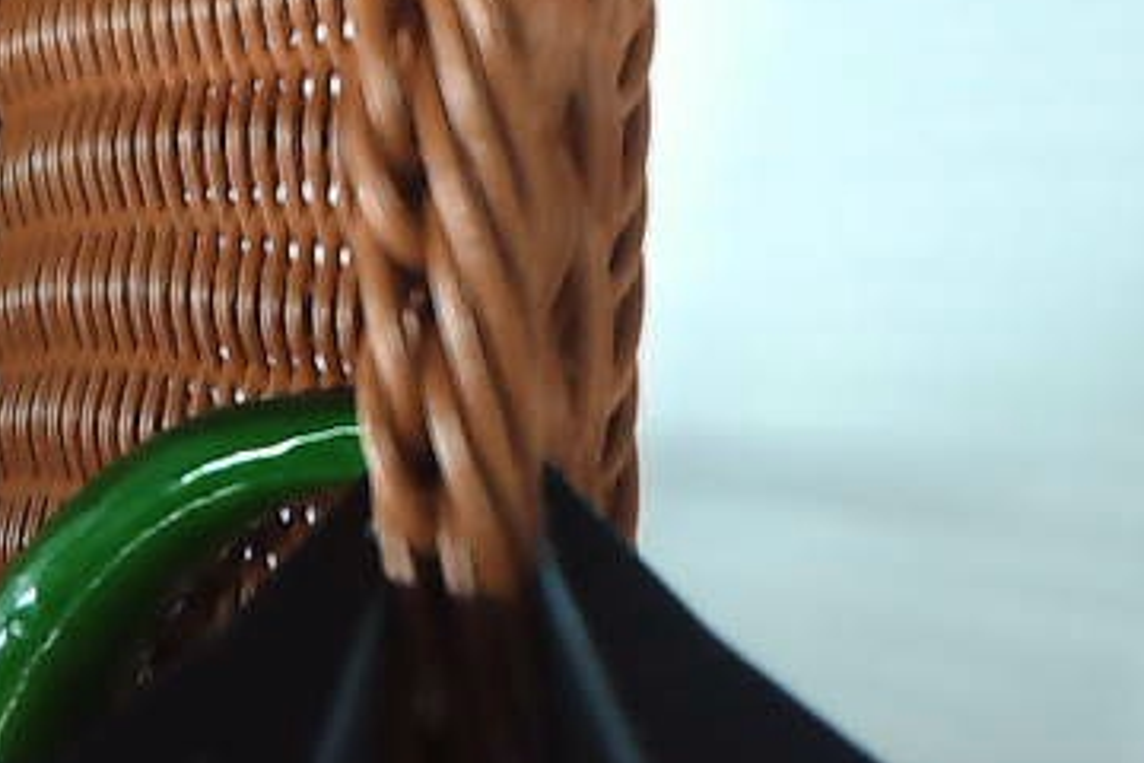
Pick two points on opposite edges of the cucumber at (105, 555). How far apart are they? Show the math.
True size: about 1.9 cm
Edges: (65, 509), (161, 619)
Size in the image = sqrt((161 - 65)^2 + (619 - 509)^2) = 146 px
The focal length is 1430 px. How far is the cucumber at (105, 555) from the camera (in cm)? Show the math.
Depth = focal length * true size / size in the image = 1430 * 1.9 / 146 = 18.6 cm
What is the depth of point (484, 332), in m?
0.11
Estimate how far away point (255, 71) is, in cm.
21.6
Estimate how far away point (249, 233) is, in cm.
21.3
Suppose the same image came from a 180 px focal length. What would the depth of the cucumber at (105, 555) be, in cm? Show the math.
Depth = focal length * true size / size in the image = 180 * 1.9 / 146 = 2.3 cm
